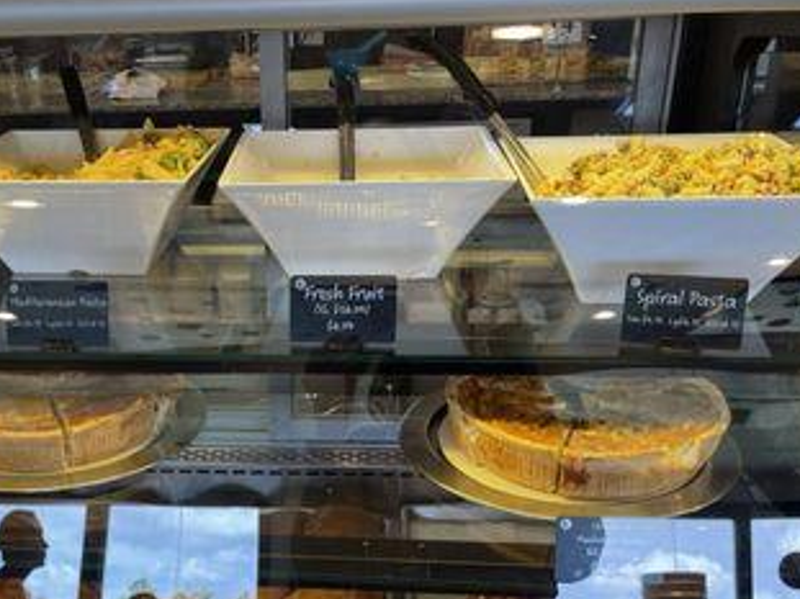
Query: What's the physical length of the black price tag at pixel x=685, y=312? Use cm. Leave out the unit.
Result: 8.8
